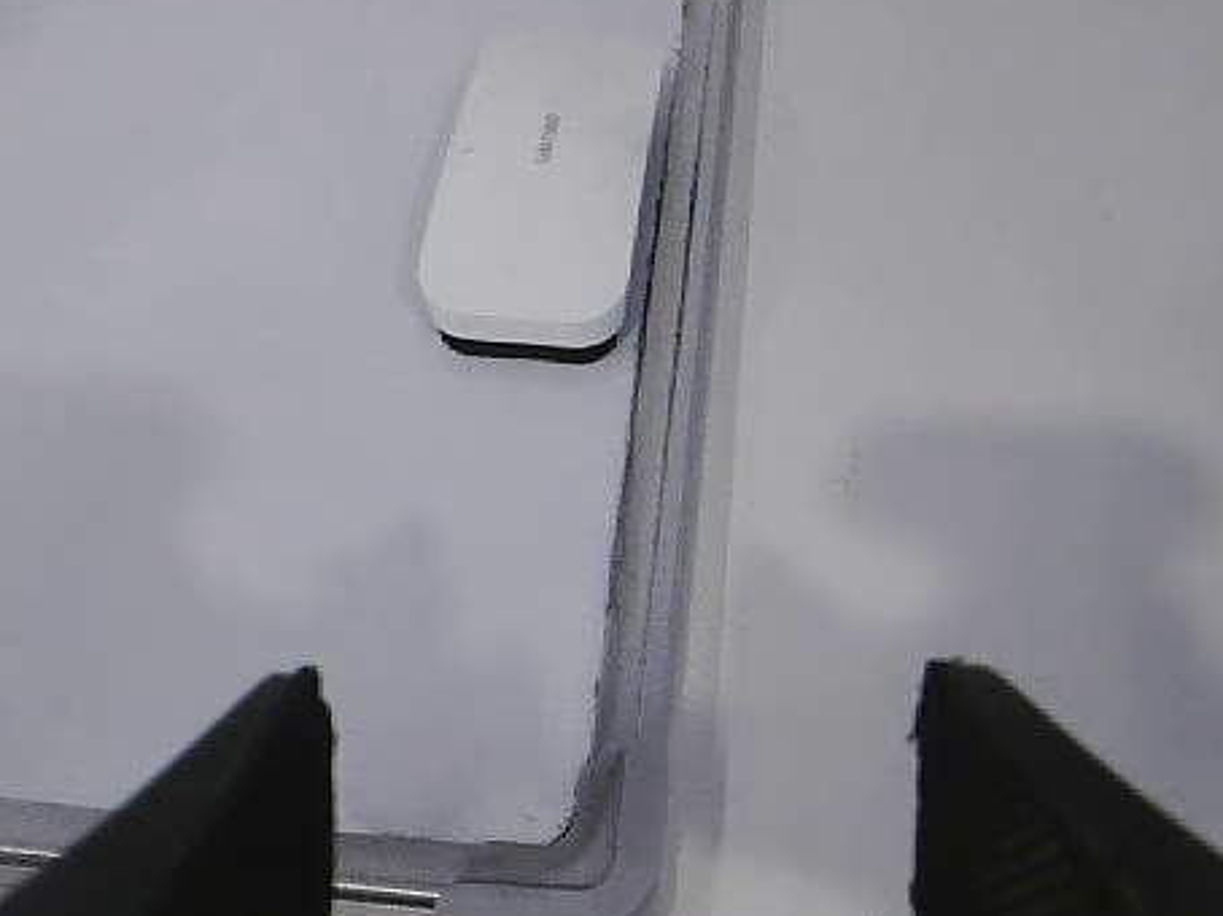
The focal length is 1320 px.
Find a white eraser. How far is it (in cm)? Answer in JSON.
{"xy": [537, 200], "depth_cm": 38.5}
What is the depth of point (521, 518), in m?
0.355
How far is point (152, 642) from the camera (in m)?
0.336
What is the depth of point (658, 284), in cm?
40.4
